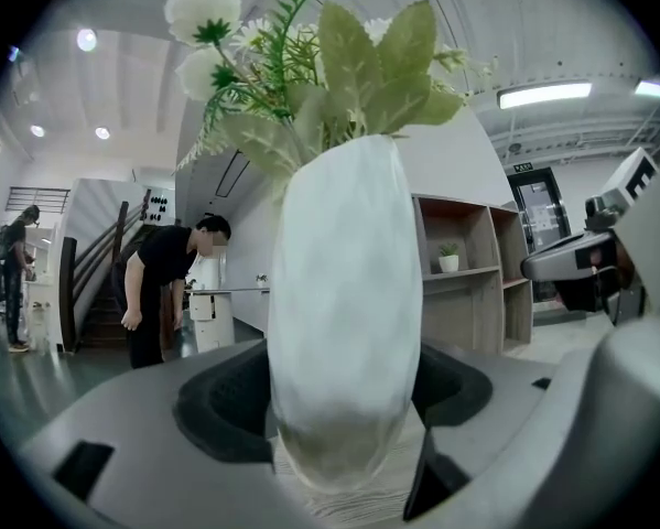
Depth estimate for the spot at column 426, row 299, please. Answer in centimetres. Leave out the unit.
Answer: 49
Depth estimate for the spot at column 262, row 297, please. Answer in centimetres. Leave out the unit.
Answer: 143
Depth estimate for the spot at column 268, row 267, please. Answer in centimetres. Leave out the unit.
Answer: 195
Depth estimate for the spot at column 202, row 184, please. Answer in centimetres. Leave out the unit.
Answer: 217
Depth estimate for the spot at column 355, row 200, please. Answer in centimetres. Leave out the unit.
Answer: 6
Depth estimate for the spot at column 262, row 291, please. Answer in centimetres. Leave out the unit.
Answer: 137
